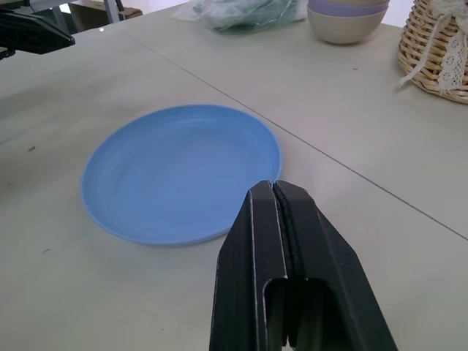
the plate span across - 19.2 cm
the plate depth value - 29.2 cm
